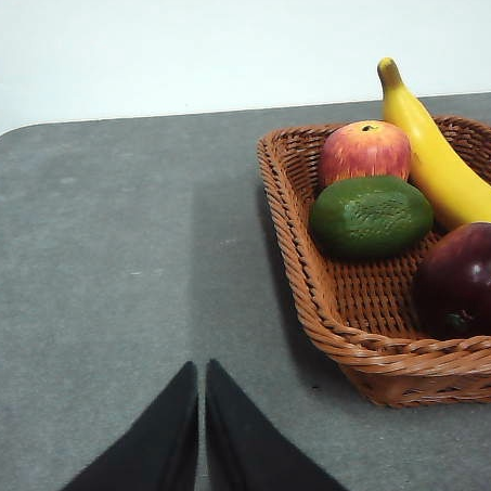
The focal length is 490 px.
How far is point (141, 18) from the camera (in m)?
0.64
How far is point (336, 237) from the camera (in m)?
0.32
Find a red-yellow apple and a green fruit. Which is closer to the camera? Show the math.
Red-yellow apple: at (371, 147), depth ~ 36.2 cm
Green fruit: at (363, 218), depth ~ 31.6 cm
Depths: 31.6 < 36.2
Closer: green fruit
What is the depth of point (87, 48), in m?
0.65
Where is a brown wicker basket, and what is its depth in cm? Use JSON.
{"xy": [353, 306], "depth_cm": 30.7}
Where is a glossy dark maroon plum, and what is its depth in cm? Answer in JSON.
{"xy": [477, 281], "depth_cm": 24.4}
